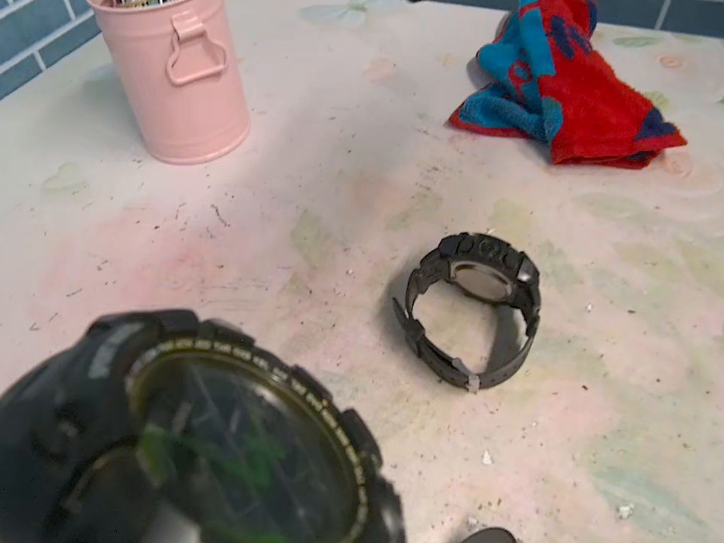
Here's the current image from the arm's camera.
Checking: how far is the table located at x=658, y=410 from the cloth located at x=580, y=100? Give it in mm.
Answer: 220 millimetres
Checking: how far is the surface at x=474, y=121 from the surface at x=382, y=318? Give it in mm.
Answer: 202 millimetres
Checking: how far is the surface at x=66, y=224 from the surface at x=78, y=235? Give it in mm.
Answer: 18 millimetres
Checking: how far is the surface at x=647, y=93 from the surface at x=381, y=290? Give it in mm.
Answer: 306 millimetres
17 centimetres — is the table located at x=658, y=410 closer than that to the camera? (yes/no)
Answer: no
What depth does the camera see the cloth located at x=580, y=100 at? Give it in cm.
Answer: 38 centimetres
